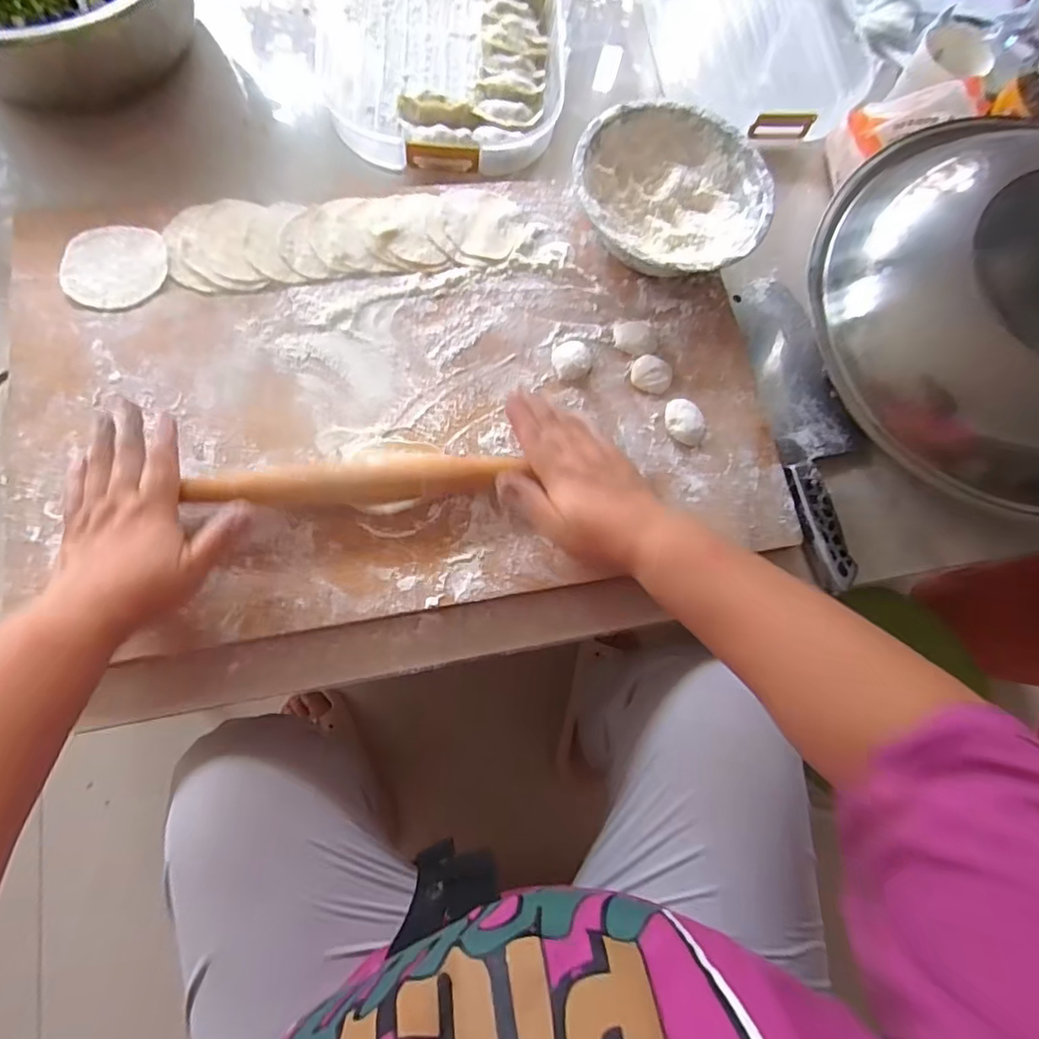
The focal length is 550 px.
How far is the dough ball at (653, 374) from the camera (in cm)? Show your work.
Edges: (629, 374), (672, 374)
Physical size ≈ 3.6 cm
Size in the image = 672 − 629 = 43 px
Distance = focal length × physical size / size in the image = 550 × 3.6 / 43 = 46.0 cm
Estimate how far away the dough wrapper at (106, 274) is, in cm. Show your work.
Edges: (58, 268), (168, 268)
Physical size ≈ 8.5 cm
Size in the image = 168 − 58 = 110 px
Distance = focal length × physical size / size in the image = 550 × 8.5 / 110 = 42.5 cm
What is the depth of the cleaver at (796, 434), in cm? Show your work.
Edges: (761, 279), (850, 587)
Physical size ≈ 28.1 cm
Size in the image = √((850 − 761)² + (587 − 279)²) = 321 px
Distance = focal length × physical size / size in the image = 550 × 28.1 / 321 = 48.1 cm
